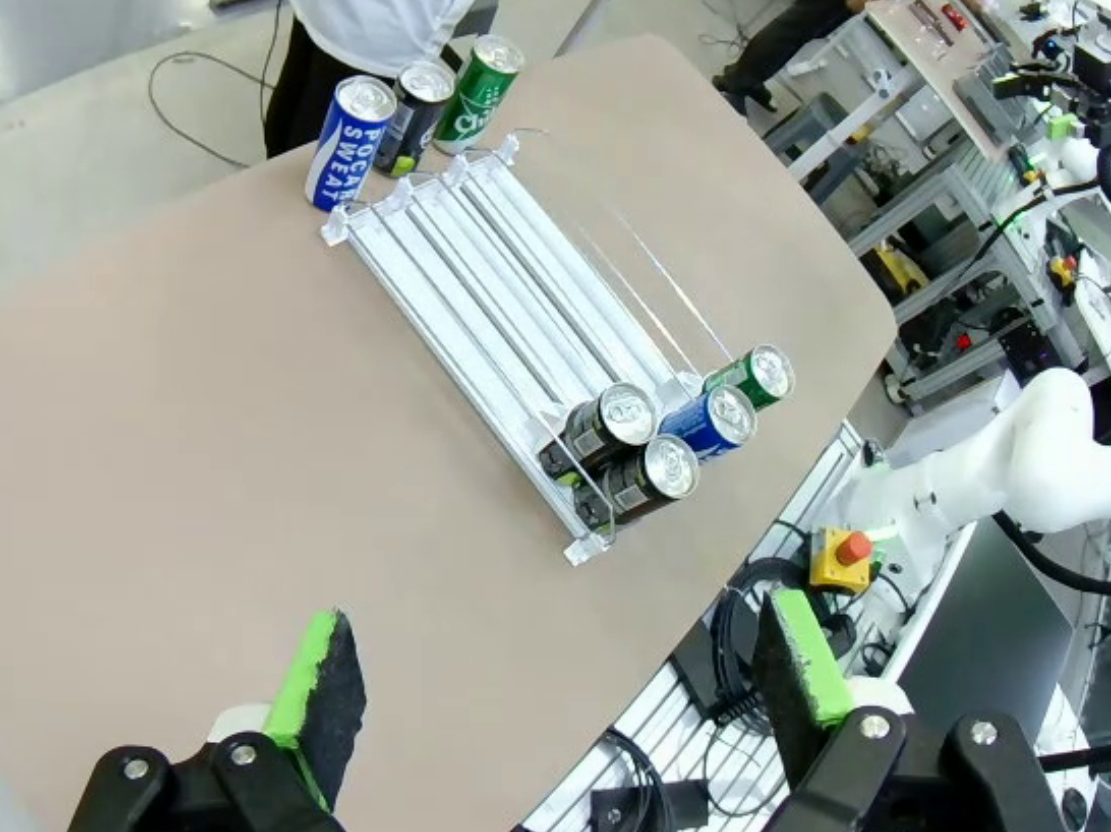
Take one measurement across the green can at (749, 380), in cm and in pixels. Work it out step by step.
True size ≈ 4.7 cm
Edges: (737, 360), (764, 406)
Size in pixels = √((764 − 737)² + (406 − 360)²) = 53 px
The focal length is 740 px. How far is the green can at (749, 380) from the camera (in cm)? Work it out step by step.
Distance from the camera = focal length × true size ÷ size in pixels = 740 × 4.7 ÷ 53 = 65.6 cm
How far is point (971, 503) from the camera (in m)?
0.81
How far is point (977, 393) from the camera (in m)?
2.04
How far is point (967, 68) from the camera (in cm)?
183.5
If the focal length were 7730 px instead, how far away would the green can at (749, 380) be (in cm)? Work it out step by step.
Distance from the camera = focal length × true size ÷ size in pixels = 7730 × 4.7 ÷ 53 = 685.5 cm
